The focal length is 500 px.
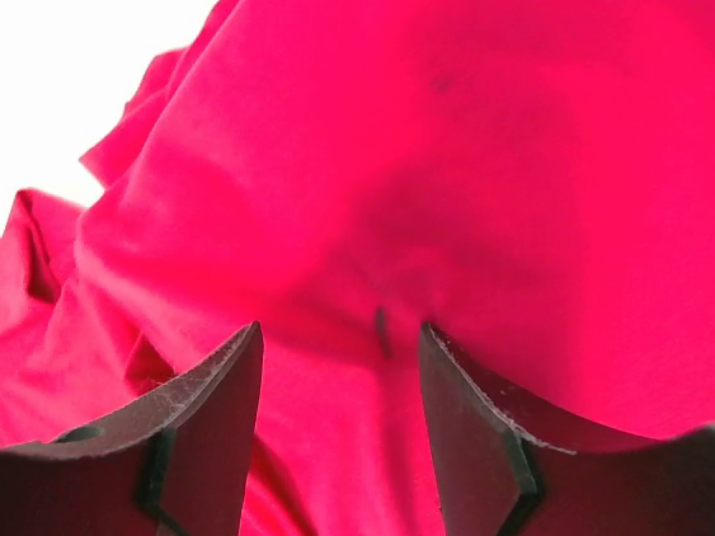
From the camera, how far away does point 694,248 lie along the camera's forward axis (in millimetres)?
114

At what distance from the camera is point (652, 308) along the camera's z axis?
12.1 centimetres

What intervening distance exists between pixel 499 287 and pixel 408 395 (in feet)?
0.148

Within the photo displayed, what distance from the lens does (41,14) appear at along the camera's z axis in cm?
23.3

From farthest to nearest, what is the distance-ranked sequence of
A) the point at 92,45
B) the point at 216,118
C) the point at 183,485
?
the point at 92,45
the point at 216,118
the point at 183,485

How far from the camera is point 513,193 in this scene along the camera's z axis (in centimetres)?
12.6

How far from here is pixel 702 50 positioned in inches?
4.07

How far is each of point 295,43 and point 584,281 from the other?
0.328 ft

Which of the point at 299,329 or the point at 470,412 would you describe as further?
the point at 299,329

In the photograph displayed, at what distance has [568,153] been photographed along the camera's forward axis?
0.396 feet

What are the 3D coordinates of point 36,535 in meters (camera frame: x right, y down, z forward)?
(-0.031, 0.026, 0.047)

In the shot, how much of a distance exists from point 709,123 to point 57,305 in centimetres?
26.6

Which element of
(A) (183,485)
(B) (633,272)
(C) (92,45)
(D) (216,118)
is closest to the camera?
(A) (183,485)

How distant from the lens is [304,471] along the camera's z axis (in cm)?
16.8

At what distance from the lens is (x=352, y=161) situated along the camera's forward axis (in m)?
0.138

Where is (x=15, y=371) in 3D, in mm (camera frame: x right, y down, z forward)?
(-198, 60, 279)

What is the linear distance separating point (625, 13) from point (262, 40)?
9.2 centimetres

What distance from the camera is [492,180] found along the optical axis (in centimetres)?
12.7

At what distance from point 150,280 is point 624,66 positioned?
149 millimetres

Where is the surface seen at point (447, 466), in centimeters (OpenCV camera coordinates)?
(2.0, 4.4, 11.1)

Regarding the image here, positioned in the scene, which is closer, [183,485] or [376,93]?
[183,485]

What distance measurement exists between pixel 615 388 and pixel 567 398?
0.039ft

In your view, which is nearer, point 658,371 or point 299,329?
point 658,371
